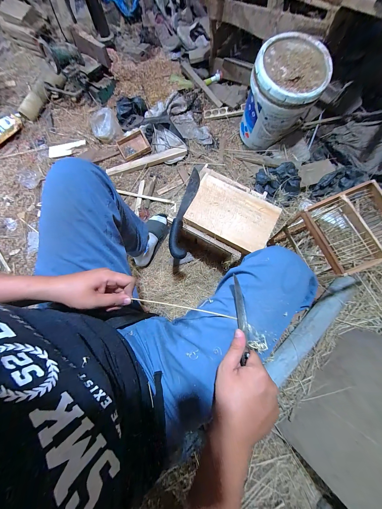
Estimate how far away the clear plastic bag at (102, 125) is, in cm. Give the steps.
Opposite edges: (103, 107), (103, 142)
Physical size: about 19.8 cm
Size in the image = 142 - 107 = 35 px
Focal length: about 180 px
Depth = focal length * physical size / size in the image = 180 * 19.8 / 35 = 101.8 cm
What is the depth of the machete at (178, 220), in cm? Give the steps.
Opposite edges: (194, 166), (177, 261)
Physical size: about 34.3 cm
Size in the image = sqrt((194 - 177)^2 + (261 - 166)^2) = 97 px
Depth = focal length * physical size / size in the image = 180 * 34.3 / 97 = 63.6 cm
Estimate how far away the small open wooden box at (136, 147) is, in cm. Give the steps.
Opposite edges: (120, 153), (147, 139)
Physical size: about 16.5 cm
Size in the image = sqrt((147 - 120)^2 + (153 - 139)^2) = 30 px
Depth = focal length * physical size / size in the image = 180 * 16.5 / 30 = 99.0 cm
